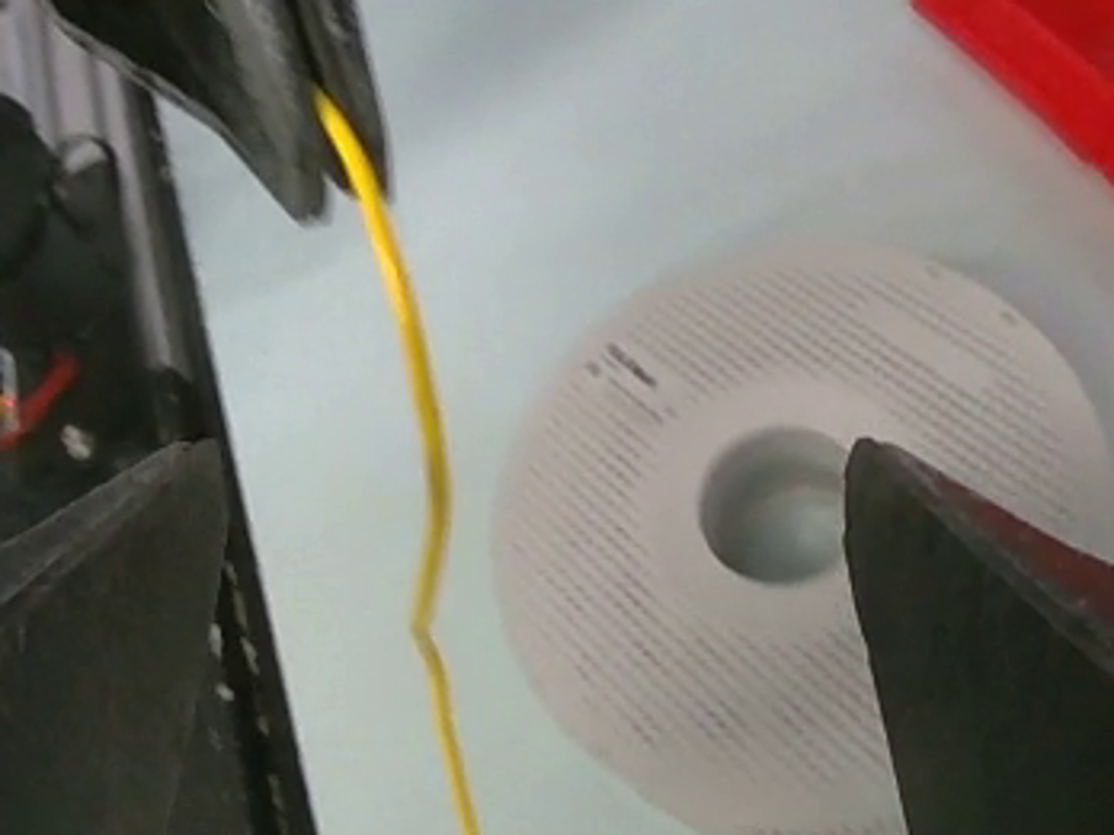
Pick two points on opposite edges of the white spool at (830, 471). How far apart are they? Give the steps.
Real span ≈ 19.7 cm
Endpoints: (610, 768), (971, 283)
Span in the image = √((971 - 610)² + (768 - 283)²) = 605 px
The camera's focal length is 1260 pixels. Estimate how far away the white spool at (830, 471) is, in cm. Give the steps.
Depth = focal length × real span / span in the image = 1260 × 19.7 / 605 = 41.0 cm
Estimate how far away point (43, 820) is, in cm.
9.4
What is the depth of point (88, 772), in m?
0.104
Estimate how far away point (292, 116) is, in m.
0.167
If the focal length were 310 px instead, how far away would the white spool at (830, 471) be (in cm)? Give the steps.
Depth = focal length × real span / span in the image = 310 × 19.7 / 605 = 10.1 cm
